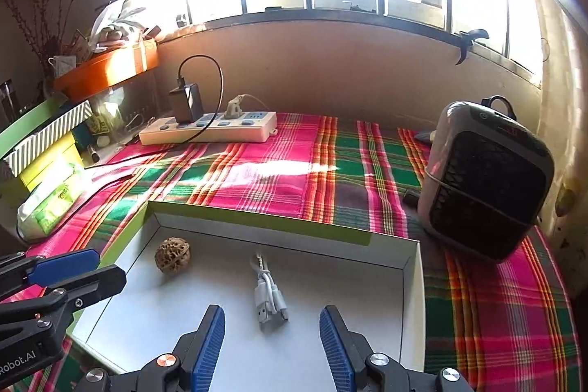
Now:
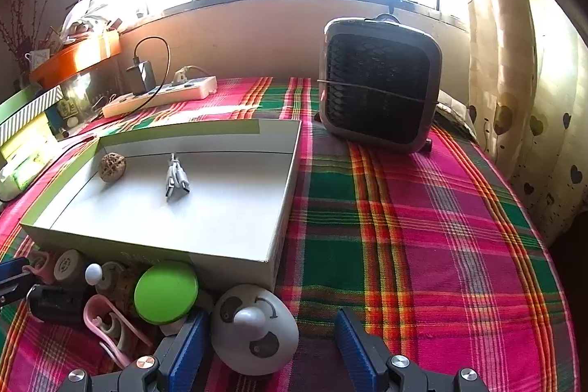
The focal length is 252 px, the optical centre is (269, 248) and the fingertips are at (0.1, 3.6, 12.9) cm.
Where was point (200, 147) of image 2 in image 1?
[286, 243]
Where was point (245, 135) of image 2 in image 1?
[348, 243]
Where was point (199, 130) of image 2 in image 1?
[287, 225]
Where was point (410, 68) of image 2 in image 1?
[524, 185]
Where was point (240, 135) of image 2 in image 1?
[342, 242]
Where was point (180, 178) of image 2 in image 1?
[279, 304]
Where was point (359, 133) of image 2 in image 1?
[459, 243]
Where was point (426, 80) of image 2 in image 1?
[537, 203]
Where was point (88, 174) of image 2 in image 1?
[136, 250]
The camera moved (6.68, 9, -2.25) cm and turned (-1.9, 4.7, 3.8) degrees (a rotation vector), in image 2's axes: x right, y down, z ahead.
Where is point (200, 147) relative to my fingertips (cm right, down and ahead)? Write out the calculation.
In image 1: (286, 243)
Lens distortion: too large to triangulate
Estimated depth ~ 22.9 cm
Right of the camera ~ -6.9 cm
Down from the camera ~ -10.1 cm
From the fingertips = (right, down, depth) - fingertips = (-6.9, -10.1, 22.9) - (0.1, 3.6, 12.9) = (-7.0, -13.7, 10.0) cm
If I closed now, would that point be between the fingertips? no
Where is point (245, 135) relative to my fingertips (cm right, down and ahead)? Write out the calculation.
In image 1: (348, 243)
Lens distortion: too large to triangulate
Estimated depth ~ 21.1 cm
Right of the camera ~ -2.2 cm
Down from the camera ~ -10.3 cm
From the fingertips = (right, down, depth) - fingertips = (-2.2, -10.3, 21.1) - (0.1, 3.6, 12.9) = (-2.3, -13.9, 8.2) cm
If I closed now, would that point be between the fingertips? no
